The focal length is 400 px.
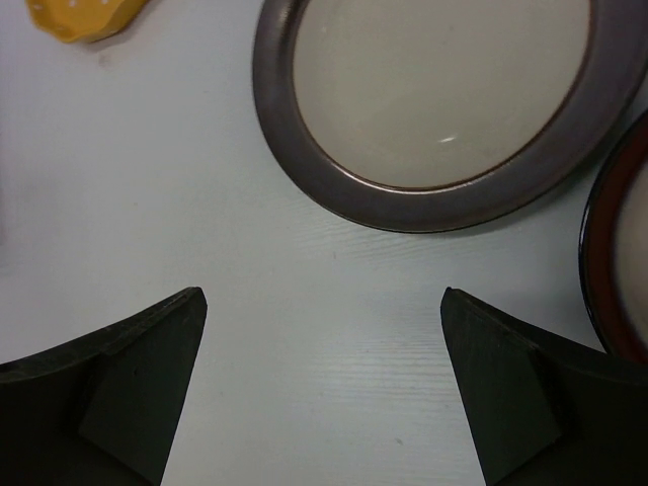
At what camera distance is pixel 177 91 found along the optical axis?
13.46 inches

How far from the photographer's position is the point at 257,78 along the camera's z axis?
27.1cm

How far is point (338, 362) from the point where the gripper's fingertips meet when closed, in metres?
0.145

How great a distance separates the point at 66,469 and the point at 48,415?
0.015 m

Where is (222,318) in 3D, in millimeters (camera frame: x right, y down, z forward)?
(-80, 63, 324)

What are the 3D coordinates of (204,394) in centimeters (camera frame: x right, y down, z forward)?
(-9.8, 12.8, 33.3)

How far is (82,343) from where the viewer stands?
91mm

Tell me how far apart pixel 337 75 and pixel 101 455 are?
25.8 cm

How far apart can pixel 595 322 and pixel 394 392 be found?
0.125 m

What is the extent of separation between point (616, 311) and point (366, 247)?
14.1 centimetres

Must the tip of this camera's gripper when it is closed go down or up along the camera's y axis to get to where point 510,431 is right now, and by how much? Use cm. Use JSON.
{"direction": "down", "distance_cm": 2.4}

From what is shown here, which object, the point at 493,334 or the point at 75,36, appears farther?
the point at 75,36

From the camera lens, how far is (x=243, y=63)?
1.023 ft

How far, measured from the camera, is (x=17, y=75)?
445 mm

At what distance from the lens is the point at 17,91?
0.446 meters

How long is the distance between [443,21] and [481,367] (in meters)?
0.216

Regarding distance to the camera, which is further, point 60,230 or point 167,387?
point 60,230

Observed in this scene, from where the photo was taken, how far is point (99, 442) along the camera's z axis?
0.081 meters

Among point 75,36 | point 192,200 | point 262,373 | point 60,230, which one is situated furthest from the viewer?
point 60,230

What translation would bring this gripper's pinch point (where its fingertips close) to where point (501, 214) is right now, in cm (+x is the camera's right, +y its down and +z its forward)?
(9.4, -3.5, 5.8)

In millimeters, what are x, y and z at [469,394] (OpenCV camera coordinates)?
(45, 47, 121)

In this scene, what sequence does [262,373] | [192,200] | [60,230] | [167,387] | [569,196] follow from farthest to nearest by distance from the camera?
1. [60,230]
2. [192,200]
3. [262,373]
4. [569,196]
5. [167,387]

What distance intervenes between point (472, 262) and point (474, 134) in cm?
7.7

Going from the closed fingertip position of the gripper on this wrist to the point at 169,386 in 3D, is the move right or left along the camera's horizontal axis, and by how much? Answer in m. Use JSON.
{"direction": "left", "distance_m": 0.044}

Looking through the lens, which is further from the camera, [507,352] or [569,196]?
[569,196]

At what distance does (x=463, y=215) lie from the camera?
21.7 centimetres

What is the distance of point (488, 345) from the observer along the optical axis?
0.348 ft
